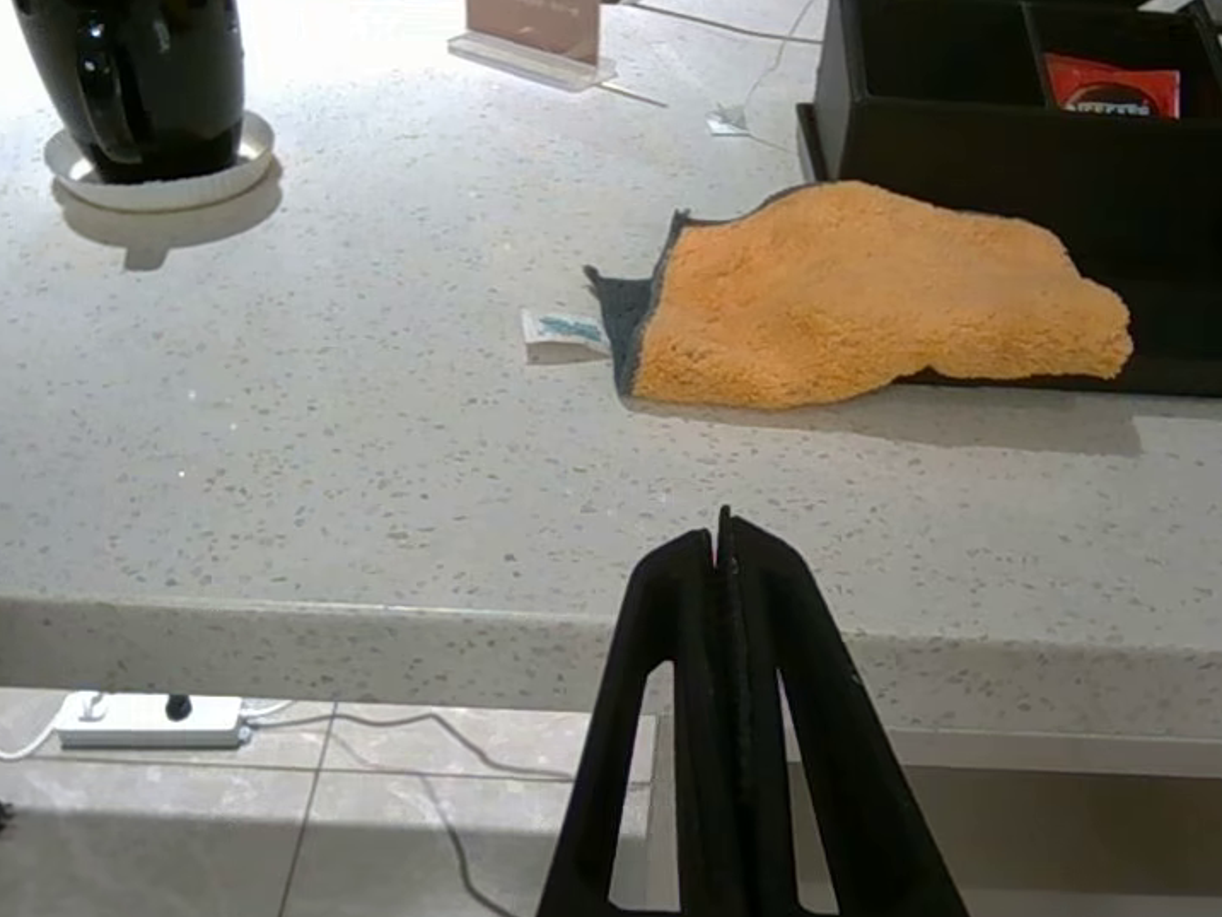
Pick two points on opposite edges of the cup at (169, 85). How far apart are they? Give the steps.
Actual size ≈ 7.9 cm
Endpoints: (45, 85), (243, 85)
Apparent size = 243 - 45 = 198 px
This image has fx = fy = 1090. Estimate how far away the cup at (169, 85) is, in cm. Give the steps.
Distance from the camera = focal length · actual size / apparent size = 1090 · 7.9 / 198 = 43.5 cm
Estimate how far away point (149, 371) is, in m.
0.384
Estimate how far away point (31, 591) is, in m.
0.309
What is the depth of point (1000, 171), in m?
0.440
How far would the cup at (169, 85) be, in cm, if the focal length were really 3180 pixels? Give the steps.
Distance from the camera = focal length · actual size / apparent size = 3180 · 7.9 / 198 = 126.9 cm
